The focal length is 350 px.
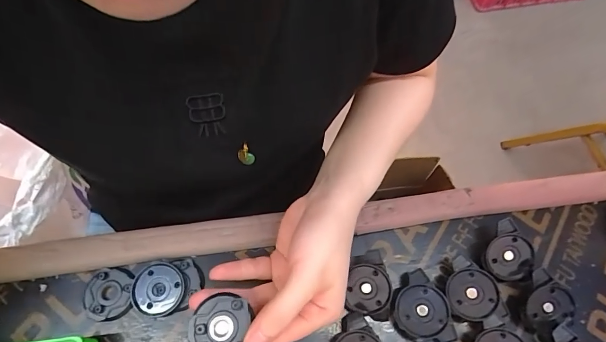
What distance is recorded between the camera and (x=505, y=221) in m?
0.328

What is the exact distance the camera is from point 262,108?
0.274 m

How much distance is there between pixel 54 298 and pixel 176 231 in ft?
0.364

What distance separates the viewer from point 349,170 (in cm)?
28.6

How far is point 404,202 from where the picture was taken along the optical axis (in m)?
0.344

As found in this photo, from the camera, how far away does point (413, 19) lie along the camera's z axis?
27.9 cm

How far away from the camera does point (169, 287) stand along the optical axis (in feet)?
0.978

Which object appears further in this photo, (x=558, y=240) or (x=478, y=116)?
(x=478, y=116)

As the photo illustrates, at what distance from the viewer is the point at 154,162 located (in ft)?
0.909

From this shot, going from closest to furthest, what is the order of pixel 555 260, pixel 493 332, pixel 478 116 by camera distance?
pixel 493 332
pixel 555 260
pixel 478 116

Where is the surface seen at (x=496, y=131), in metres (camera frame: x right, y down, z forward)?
(0.779, -0.159, 1.421)

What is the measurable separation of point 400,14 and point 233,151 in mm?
169

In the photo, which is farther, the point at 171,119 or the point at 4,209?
the point at 4,209

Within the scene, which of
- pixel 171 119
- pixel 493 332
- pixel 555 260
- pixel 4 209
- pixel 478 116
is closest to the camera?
pixel 171 119

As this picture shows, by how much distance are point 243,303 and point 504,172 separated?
134.7 centimetres

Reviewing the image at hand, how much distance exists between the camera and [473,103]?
59.00 inches

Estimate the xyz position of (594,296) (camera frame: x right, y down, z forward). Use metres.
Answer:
(0.274, 0.117, 0.332)

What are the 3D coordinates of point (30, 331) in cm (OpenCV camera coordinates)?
(-21.8, 12.8, 28.3)

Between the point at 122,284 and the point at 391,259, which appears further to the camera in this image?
the point at 391,259

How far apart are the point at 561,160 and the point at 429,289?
4.003ft

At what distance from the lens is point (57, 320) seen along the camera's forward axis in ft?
0.942

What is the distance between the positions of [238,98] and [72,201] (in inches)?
17.64

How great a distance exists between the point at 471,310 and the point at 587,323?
0.120 metres
